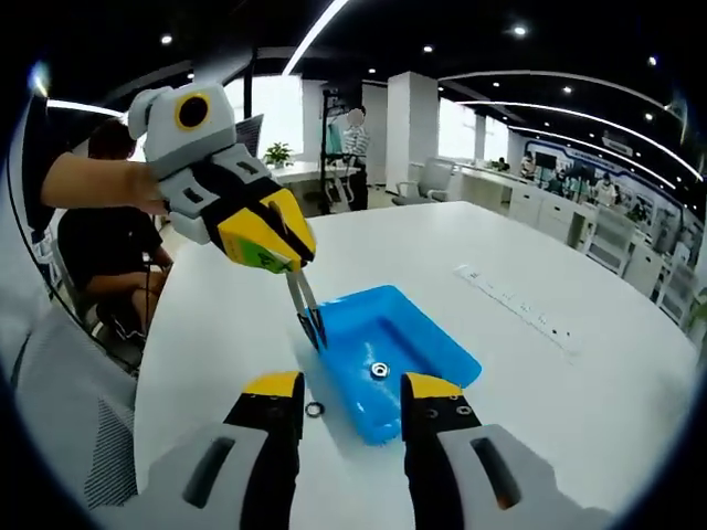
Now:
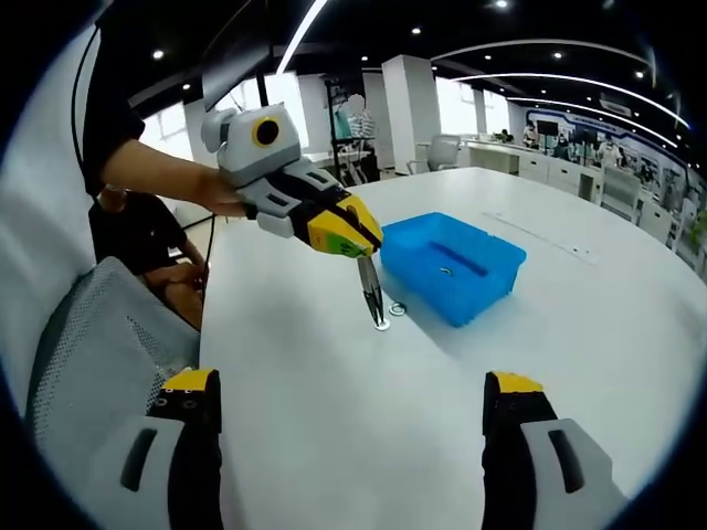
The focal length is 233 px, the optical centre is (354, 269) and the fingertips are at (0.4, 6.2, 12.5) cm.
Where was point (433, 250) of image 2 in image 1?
[379, 329]
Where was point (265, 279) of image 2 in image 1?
[208, 320]
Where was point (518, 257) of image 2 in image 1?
[472, 371]
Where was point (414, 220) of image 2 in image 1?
[363, 295]
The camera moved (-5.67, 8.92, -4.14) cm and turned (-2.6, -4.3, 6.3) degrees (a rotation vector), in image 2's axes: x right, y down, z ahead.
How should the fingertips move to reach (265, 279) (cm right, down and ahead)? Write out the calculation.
Same point in image 1: (208, 320)
Lens distortion: too large to triangulate
Estimated depth ≈ 33.6 cm
Right of the camera ≈ -13.5 cm
Down from the camera ≈ 1.6 cm
Offset = (right, down, depth) − fingertips = (-13.5, 1.6, 33.6) − (0.4, 6.2, 12.5) = (-13.9, -4.6, 21.1) cm
Would the fingertips close on that exact spot? no
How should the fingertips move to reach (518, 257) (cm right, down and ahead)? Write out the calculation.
Same point in image 1: (472, 371)
Lens distortion: too large to triangulate
Estimated depth ≈ 22.1 cm
Right of the camera ≈ 18.9 cm
Down from the camera ≈ -1.3 cm
Offset = (right, down, depth) − fingertips = (18.9, -1.3, 22.1) − (0.4, 6.2, 12.5) = (18.5, -7.5, 9.6) cm
Would the fingertips close on that exact spot? no
